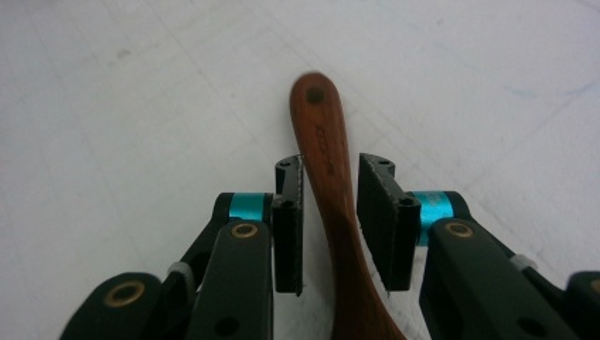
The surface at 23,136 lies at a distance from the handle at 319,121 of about 0.169 meters.
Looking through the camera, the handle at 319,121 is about 0.122 meters away.
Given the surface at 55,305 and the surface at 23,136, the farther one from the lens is the surface at 23,136.
